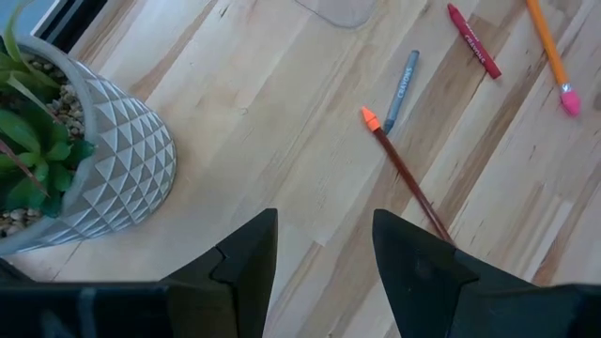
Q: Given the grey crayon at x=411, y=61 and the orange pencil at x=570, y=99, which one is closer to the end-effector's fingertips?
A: The grey crayon
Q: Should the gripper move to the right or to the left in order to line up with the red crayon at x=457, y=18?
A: Right
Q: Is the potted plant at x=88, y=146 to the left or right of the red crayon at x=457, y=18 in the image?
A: Left
